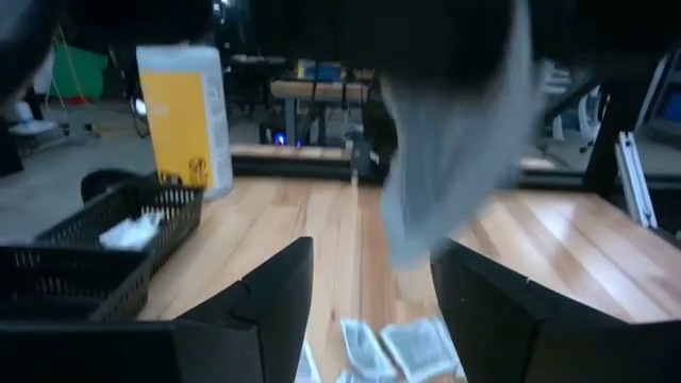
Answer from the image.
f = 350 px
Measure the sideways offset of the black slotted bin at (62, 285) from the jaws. About 0.271 m left, I think.
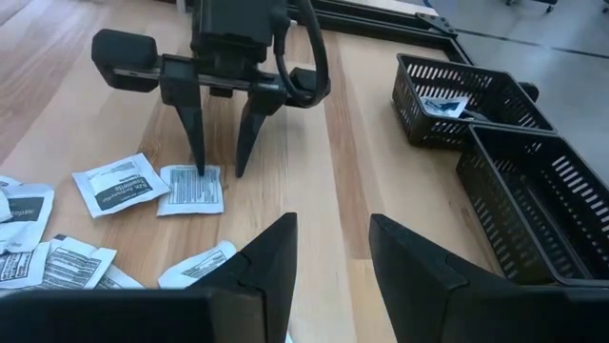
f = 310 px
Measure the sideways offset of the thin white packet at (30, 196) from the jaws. About 0.203 m left, I think.
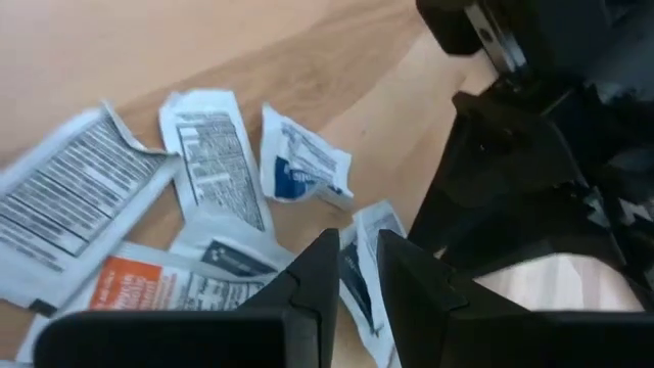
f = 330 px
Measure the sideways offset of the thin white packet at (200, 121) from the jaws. About 0.055 m left, I think.
